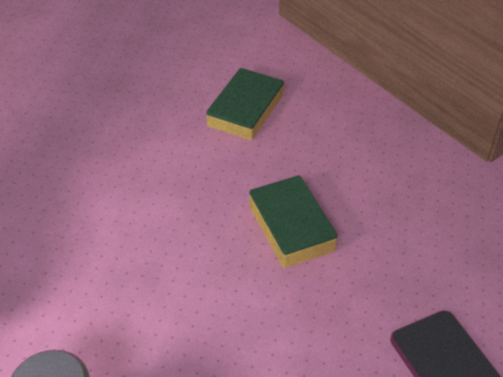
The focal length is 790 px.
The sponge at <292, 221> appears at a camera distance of 87.9cm.
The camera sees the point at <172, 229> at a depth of 91.0cm.
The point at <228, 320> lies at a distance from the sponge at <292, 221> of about 13.5cm.
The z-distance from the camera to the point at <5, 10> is 120.6cm.
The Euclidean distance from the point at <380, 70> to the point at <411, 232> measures 26.6cm.
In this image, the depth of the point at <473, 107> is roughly 96.1cm.
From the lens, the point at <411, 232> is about 90.8cm away.
